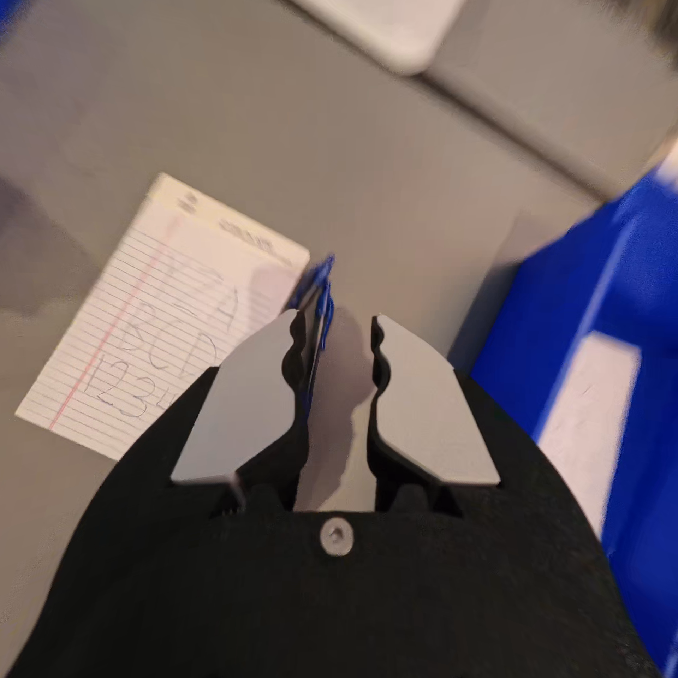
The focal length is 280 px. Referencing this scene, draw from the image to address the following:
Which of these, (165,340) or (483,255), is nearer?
(165,340)

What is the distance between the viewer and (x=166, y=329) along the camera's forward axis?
0.21 metres

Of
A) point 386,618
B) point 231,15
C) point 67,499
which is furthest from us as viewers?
point 231,15

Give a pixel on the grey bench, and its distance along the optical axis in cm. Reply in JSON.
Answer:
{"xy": [330, 147], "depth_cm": 24.1}

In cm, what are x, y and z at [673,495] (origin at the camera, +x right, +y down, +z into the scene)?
(27.5, 12.8, 23.4)

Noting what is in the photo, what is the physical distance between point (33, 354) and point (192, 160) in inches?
7.30

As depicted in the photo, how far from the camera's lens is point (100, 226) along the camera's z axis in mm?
214

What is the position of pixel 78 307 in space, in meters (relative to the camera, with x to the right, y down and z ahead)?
(-0.192, -0.023, 0.209)

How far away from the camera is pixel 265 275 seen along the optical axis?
0.23 m

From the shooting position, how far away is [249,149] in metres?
0.23

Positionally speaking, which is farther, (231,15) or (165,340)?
(231,15)

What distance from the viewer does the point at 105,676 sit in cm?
3.5

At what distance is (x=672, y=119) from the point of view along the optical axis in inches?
11.31

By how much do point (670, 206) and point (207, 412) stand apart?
0.27m

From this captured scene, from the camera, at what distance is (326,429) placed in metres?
0.23

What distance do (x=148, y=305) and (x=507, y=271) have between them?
0.988 feet

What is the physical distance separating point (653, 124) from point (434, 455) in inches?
17.20

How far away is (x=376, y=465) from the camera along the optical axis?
74mm
